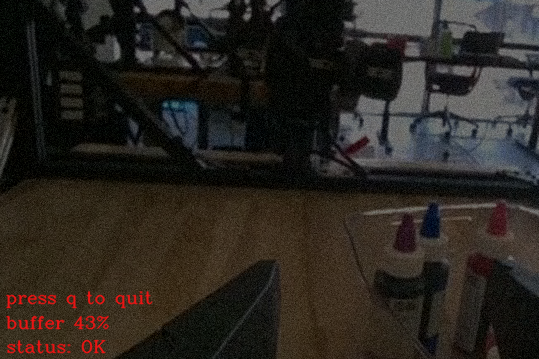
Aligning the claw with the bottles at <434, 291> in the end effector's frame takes 0.050 metres to the right and 0.135 metres down.
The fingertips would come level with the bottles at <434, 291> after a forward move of 0.231 metres.
